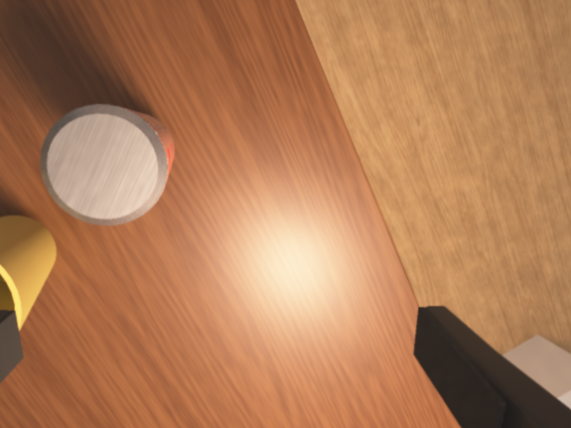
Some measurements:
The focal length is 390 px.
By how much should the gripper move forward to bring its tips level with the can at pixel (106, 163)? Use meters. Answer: Around 0.071 m
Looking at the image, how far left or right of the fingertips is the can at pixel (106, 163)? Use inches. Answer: 2.1 in left
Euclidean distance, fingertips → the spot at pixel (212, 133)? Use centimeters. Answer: Around 21.7 cm
